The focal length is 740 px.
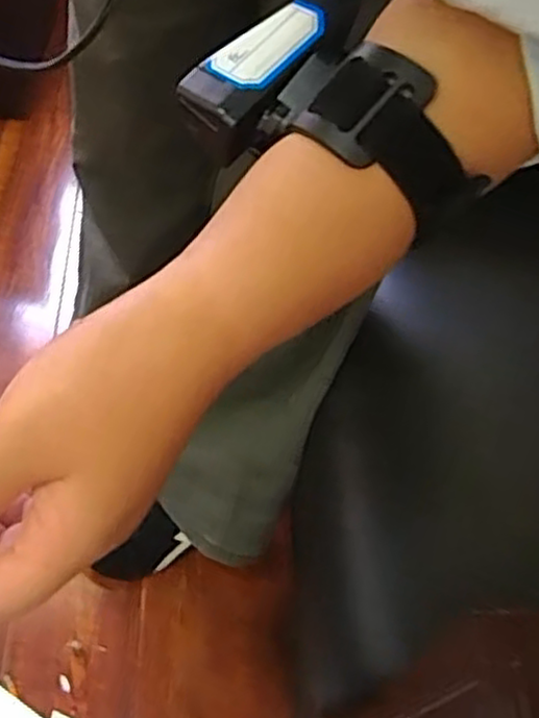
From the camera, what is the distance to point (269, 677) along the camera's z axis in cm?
78.9

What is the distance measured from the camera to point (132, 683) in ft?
2.474

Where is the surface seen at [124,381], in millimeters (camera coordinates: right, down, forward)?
(-42, 7, 207)

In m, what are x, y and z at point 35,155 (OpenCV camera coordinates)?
(-0.384, -0.333, 1.155)

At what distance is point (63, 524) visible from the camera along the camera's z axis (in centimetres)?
20.8

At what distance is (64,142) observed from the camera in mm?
1187

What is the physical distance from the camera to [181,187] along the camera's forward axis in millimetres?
617

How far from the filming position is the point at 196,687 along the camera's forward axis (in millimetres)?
762

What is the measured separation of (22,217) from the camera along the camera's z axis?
3.511 ft

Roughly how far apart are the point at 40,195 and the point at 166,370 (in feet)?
3.250

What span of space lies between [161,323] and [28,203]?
3.169 ft

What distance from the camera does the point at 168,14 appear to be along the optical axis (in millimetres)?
487

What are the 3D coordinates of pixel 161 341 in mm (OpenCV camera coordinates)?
(-32, -5, 209)

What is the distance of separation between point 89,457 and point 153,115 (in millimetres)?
421

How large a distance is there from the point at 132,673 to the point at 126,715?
0.130 feet

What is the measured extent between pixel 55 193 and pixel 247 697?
77.8 centimetres

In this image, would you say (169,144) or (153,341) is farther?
(169,144)

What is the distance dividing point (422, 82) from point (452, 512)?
71.5cm

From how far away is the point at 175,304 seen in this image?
0.705ft
